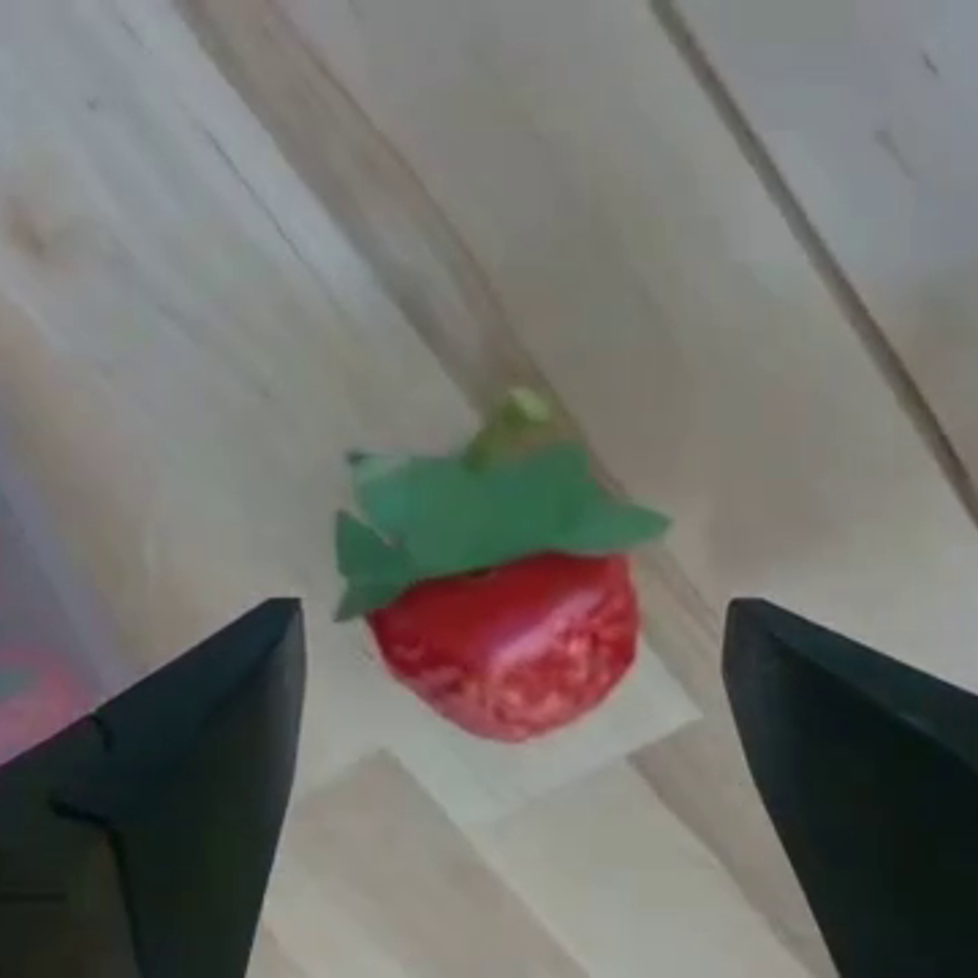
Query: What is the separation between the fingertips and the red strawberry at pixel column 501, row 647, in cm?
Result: 1.4 cm
